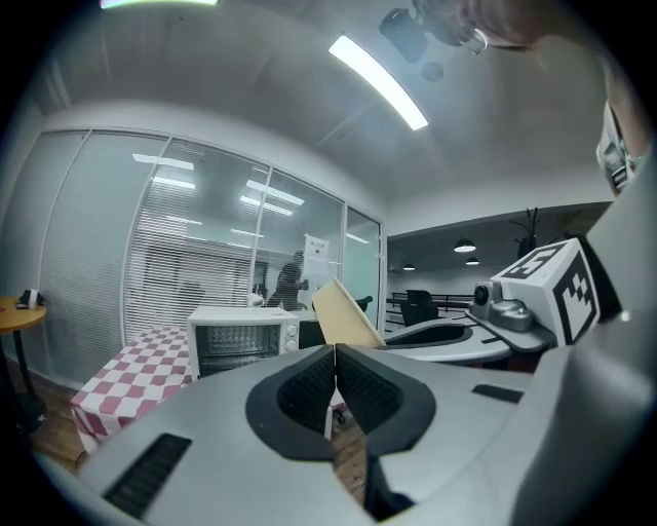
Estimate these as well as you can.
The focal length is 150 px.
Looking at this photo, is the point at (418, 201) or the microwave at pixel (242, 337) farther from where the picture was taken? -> The point at (418, 201).
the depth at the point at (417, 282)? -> 5.10 meters.
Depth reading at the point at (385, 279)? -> 2.51 meters.
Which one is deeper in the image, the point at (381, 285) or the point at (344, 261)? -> The point at (381, 285).
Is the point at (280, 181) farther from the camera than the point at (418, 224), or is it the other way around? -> The point at (418, 224).
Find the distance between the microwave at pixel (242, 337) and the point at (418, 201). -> 2.86 meters.
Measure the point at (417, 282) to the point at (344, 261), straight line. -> 4.35 meters.
